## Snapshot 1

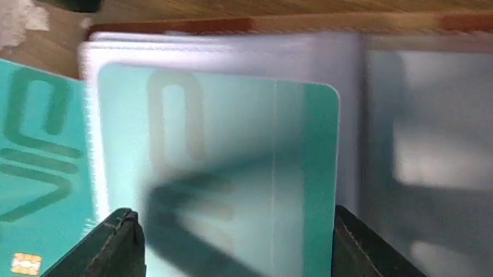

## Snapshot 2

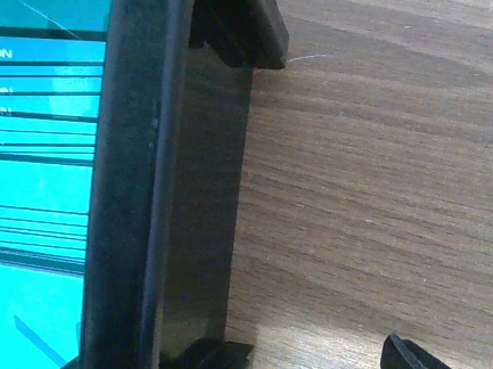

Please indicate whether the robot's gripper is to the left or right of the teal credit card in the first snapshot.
right
